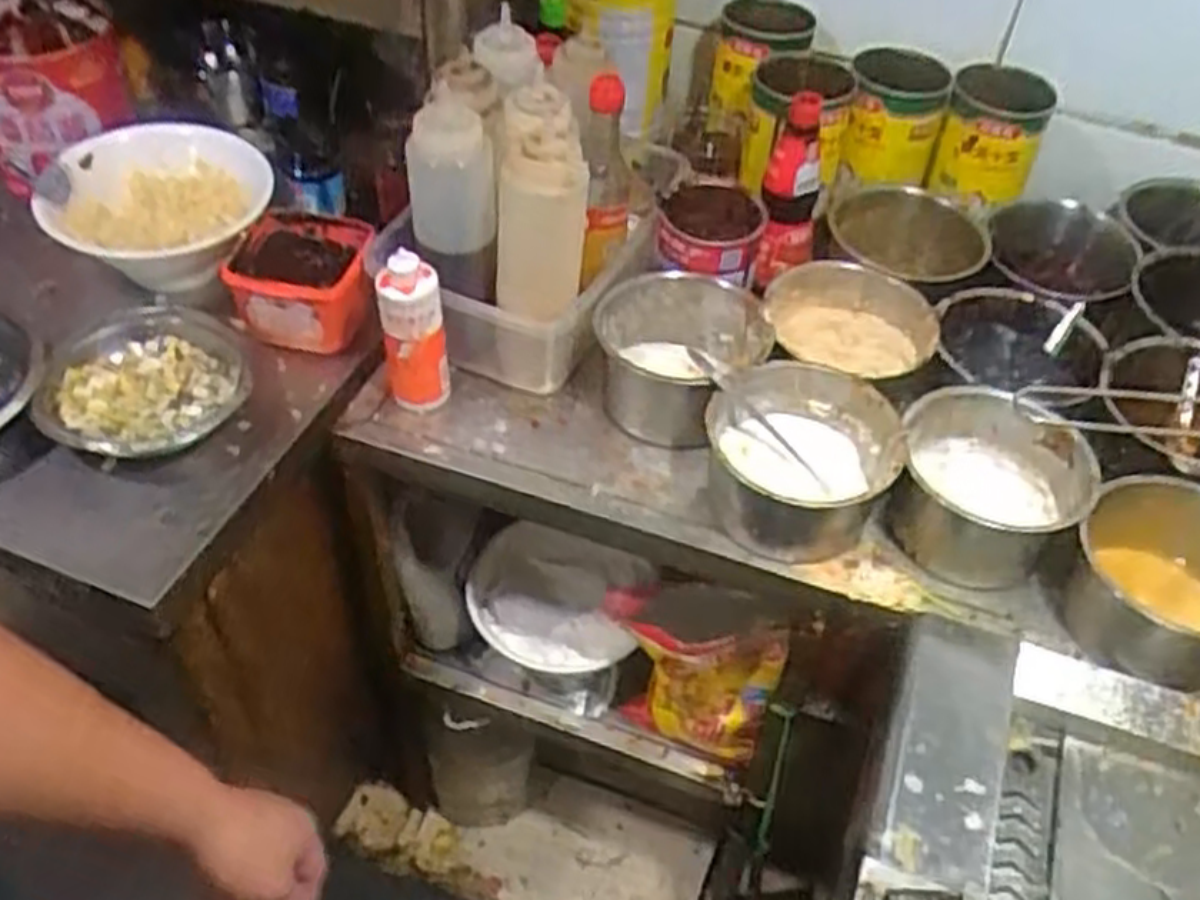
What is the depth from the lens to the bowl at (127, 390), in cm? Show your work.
Edge pixels: (37, 388), (252, 388)
True span across the view ≈ 18.8 cm
Span in pixels = 252 - 37 = 215 px
Focal length ≈ 1070 px
Depth = focal length * true span / span in pixels = 1070 * 18.8 / 215 = 93.6 cm
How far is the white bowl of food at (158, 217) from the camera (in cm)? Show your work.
Edge pixels: (29, 200), (272, 198)
True span across the view ≈ 23.3 cm
Span in pixels = sqrt((272 - 29)^2 + (200 - 198)^2) = 243 px
Depth = focal length * true span / span in pixels = 1070 * 23.3 / 243 = 102.6 cm
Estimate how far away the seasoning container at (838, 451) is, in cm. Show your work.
Edge pixels: (804, 362), (804, 564)
True span across the view ≈ 16.6 cm
Span in pixels = 564 - 362 = 202 px
Depth = focal length * true span / span in pixels = 1070 * 16.6 / 202 = 87.9 cm
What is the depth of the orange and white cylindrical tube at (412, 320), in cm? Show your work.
Edge pixels: (402, 248), (423, 412)
True span across the view ≈ 14.2 cm
Span in pixels = sqrt((423 - 402)^2 + (412 - 248)^2) = 165 px
Depth = focal length * true span / span in pixels = 1070 * 14.2 / 165 = 92.1 cm
